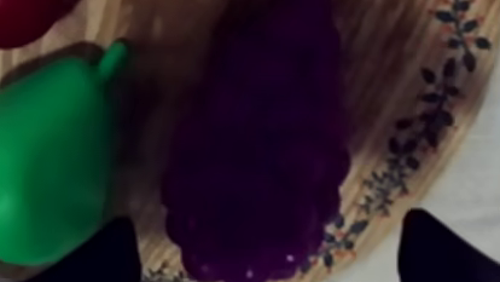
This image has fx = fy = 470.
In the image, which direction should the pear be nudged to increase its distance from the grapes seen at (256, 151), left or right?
left
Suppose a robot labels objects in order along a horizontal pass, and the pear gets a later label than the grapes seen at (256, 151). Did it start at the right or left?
right
